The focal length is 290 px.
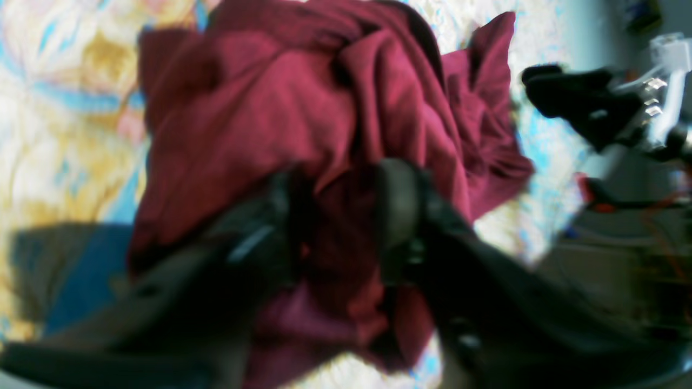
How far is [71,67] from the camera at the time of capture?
11.0cm

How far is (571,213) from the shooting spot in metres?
0.49

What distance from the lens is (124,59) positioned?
120mm

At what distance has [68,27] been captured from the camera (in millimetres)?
109

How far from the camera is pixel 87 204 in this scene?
0.11 m

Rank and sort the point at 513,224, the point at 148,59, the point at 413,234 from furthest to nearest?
the point at 513,224
the point at 148,59
the point at 413,234

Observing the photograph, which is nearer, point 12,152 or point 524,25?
point 12,152

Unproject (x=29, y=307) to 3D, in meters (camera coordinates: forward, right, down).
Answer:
(0.101, -0.114, 0.039)

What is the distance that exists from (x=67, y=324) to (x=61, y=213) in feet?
0.14

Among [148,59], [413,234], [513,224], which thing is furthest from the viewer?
[513,224]

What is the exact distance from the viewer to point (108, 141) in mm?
117

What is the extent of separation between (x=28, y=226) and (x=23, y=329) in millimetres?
36

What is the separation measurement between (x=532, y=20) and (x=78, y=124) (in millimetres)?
550

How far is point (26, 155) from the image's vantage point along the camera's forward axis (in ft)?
0.33

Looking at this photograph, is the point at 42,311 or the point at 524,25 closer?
the point at 42,311

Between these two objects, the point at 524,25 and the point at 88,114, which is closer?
the point at 88,114

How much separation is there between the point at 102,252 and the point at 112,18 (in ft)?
0.31

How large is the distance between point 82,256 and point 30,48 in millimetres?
77

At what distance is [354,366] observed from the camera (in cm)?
19.1

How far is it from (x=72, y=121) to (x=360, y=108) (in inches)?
4.48

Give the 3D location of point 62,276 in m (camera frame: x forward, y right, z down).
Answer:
(0.107, -0.107, 0.029)

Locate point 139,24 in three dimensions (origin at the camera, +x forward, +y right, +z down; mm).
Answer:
(124, -90, -74)

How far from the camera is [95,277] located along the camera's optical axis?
0.11 m
